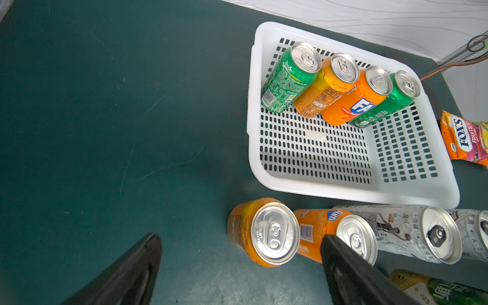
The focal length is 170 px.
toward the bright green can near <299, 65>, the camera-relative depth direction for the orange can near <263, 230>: farther
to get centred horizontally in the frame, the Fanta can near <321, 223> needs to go left.
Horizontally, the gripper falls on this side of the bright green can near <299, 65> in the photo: left
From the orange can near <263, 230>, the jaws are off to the left as seen in the photo.
